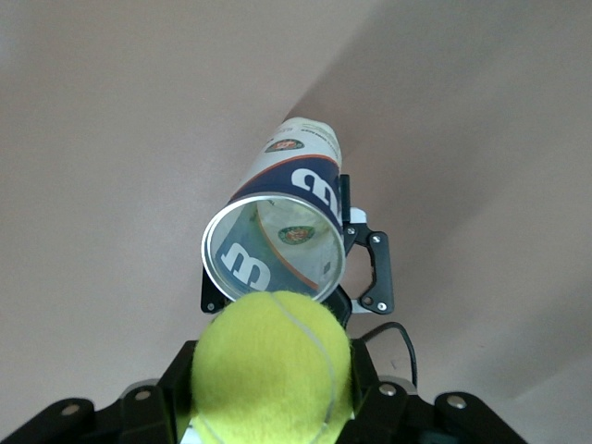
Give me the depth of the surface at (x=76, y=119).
37.4 centimeters from the camera.
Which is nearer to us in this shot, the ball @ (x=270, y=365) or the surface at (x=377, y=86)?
The ball @ (x=270, y=365) is nearer the lens.
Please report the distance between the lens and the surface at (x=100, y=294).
Approximately 48.5 centimeters.
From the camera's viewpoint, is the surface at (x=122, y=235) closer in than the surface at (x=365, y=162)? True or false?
False
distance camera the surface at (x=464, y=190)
Somewhere near 37.7 centimeters.
